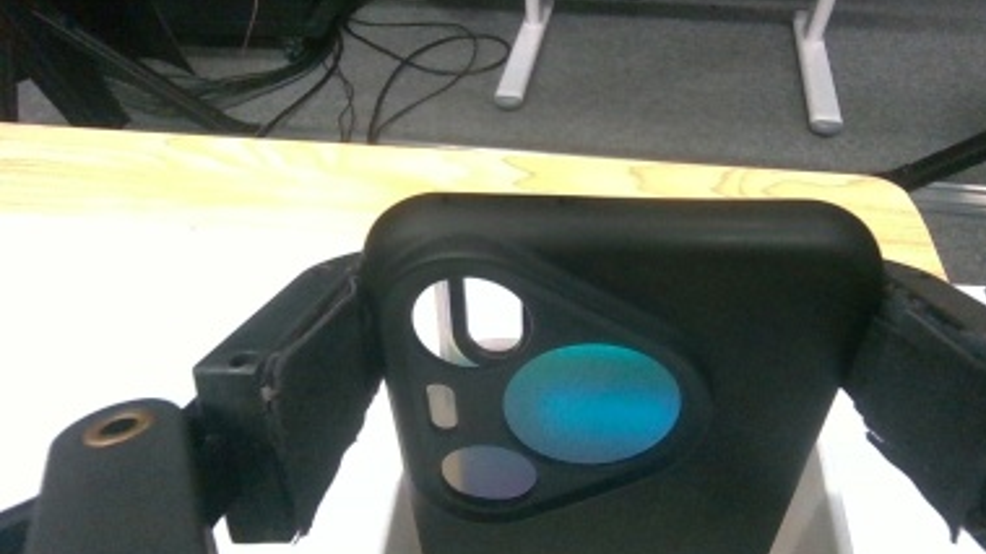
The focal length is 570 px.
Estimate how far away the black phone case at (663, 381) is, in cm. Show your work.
Real size ≈ 7.1 cm
Opposite edges: (386, 381), (841, 381)
Size in the image = 841 − 386 = 455 px
Distance = focal length × real size ÷ size in the image = 570 × 7.1 ÷ 455 = 8.9 cm
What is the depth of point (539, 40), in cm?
151.7
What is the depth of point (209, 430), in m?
0.066
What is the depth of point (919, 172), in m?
1.102
